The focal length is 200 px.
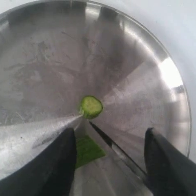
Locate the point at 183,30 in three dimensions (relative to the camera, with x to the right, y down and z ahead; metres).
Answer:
(0.123, -0.097, 0.282)

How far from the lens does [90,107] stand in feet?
0.68

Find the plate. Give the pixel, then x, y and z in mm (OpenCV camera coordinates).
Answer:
(27, 61), at (-74, -38, 215)

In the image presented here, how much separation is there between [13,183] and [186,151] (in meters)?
0.22

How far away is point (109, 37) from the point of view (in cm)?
24.5

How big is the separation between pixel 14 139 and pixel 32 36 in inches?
4.26

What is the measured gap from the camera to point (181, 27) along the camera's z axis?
0.929 feet

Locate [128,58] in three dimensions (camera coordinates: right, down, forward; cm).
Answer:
(3.8, -5.0, 24.7)

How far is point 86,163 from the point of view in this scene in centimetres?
22.3

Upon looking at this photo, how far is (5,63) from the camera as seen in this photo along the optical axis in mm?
210

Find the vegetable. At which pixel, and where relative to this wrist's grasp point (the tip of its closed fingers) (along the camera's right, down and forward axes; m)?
(91, 106), offset (-0.015, -0.017, 0.088)

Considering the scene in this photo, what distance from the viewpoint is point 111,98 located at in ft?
0.76

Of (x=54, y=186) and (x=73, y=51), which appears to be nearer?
(x=54, y=186)

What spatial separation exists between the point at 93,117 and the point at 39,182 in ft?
0.49

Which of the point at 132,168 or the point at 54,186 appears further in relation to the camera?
the point at 132,168

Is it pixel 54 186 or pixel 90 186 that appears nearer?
pixel 54 186

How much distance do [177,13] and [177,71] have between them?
0.10 metres

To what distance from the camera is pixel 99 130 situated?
0.728 ft

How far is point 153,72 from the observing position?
0.25 meters
